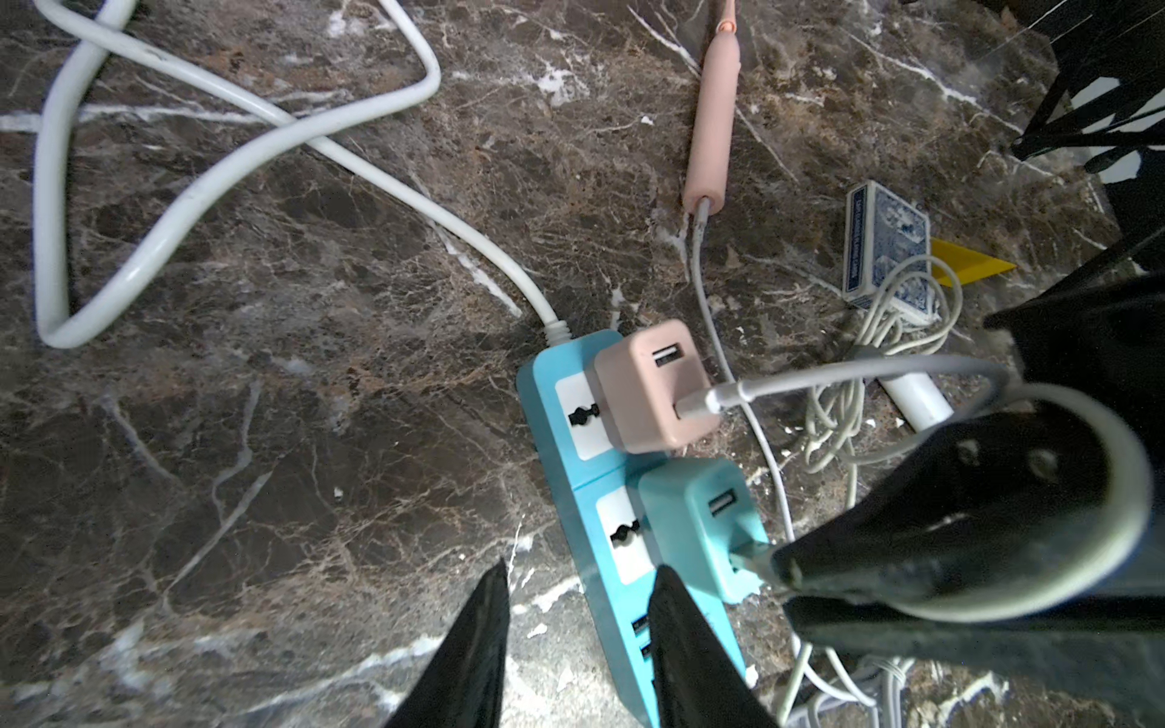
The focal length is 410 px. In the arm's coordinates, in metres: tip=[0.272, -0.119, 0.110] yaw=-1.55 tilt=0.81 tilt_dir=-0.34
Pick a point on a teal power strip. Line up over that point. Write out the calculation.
Teal power strip: at (592, 474)
Going straight down, the gripper lands at: (497, 533)
Gap right in the picture ≈ 0.034 m
Gap up in the picture ≈ 0.024 m
Picture right, in the arm's axes = (cos(yaw), sin(yaw)) = (cos(-1.55), sin(-1.55)) = (0.021, -1.000)
Picture up, in the arm's axes = (-sin(yaw), cos(yaw)) = (1.000, 0.021)
Move = gap right · picture right + gap up · picture up = 0.034 · (0.021, -1.000) + 0.024 · (1.000, 0.021) = (0.025, -0.033) m
New position = tip + move = (0.272, -0.119) + (0.025, -0.033) = (0.297, -0.152) m
Length of the move = √(0.025² + (-0.033)²) = 0.041 m
Lined up already (within 0.02 m)? 0.041 ≥ 0.02, so no
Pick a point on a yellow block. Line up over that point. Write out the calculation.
Yellow block: at (972, 266)
Going straight down, the gripper lands at: (497, 533)
Gap right in the picture ≈ 0.351 m
Gap up in the picture ≈ 0.167 m
Picture right, in the arm's axes = (cos(yaw), sin(yaw)) = (cos(-1.55), sin(-1.55)) = (0.021, -1.000)
Picture up, in the arm's axes = (-sin(yaw), cos(yaw)) = (1.000, 0.021)
Move = gap right · picture right + gap up · picture up = 0.351 · (0.021, -1.000) + 0.167 · (1.000, 0.021) = (0.174, -0.347) m
New position = tip + move = (0.272, -0.119) + (0.174, -0.347) = (0.446, -0.466) m
Length of the move = √(0.174² + (-0.347)²) = 0.388 m
Lined up already (within 0.02 m)? 0.388 ≥ 0.02, so no
